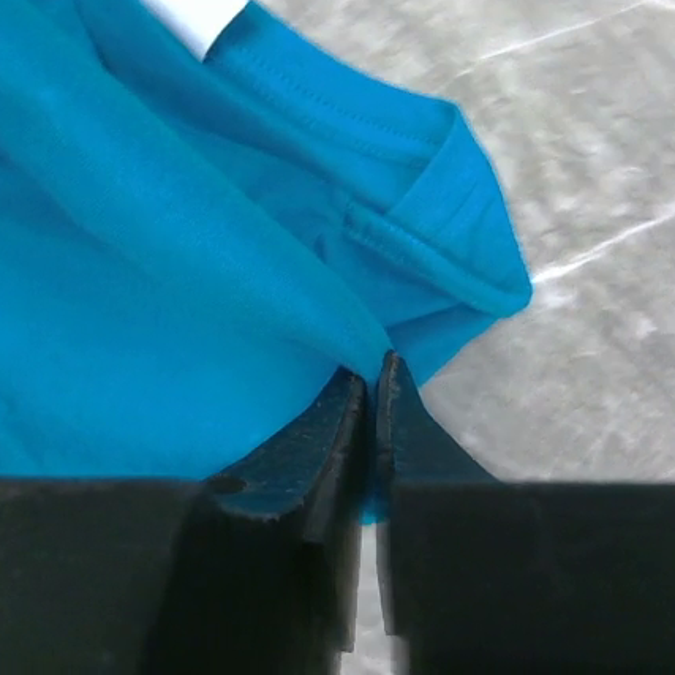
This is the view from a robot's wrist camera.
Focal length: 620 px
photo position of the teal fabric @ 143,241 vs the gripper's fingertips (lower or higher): higher
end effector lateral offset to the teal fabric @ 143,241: left 6.2 centimetres
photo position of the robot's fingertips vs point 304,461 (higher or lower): higher
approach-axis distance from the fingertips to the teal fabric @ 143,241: 3.3 centimetres
